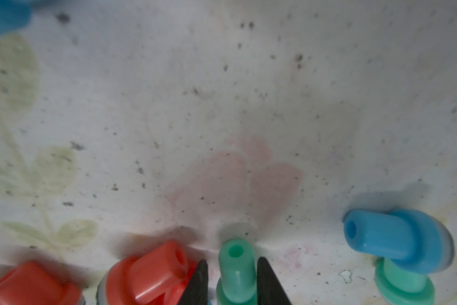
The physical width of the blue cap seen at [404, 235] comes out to 2 cm.
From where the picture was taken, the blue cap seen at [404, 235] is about 9 cm away.
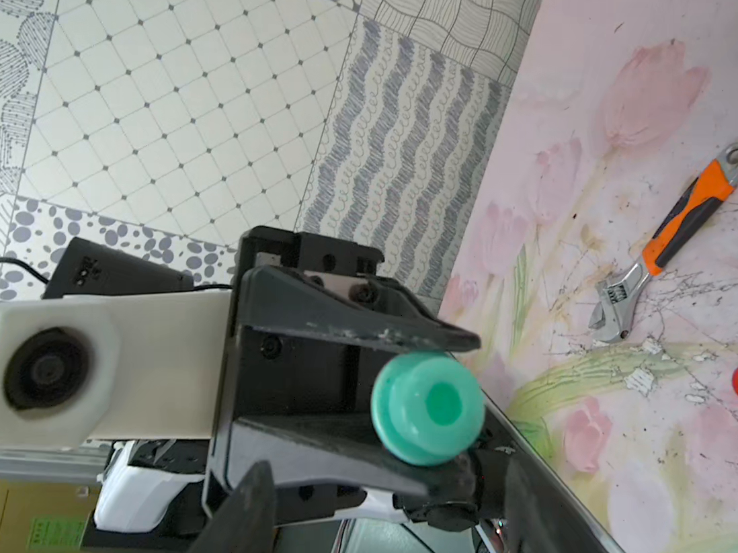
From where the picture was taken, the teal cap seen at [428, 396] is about 9 cm away.
